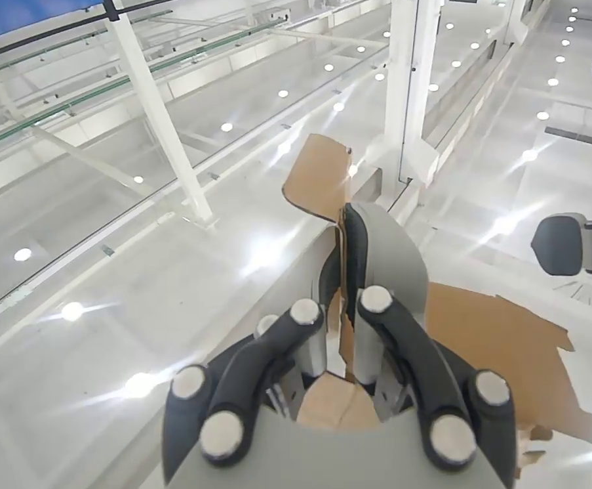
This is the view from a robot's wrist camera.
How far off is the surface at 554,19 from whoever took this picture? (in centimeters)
Estimated at 548.7 cm.
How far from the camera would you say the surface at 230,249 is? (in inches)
About 188.8 in from the camera.
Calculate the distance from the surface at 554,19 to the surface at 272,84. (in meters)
Roughly 6.133 m.
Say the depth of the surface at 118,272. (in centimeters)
I'd say 438.4 cm.
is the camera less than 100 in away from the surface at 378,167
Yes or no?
No.
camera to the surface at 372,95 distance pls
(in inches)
229.1 in from the camera.
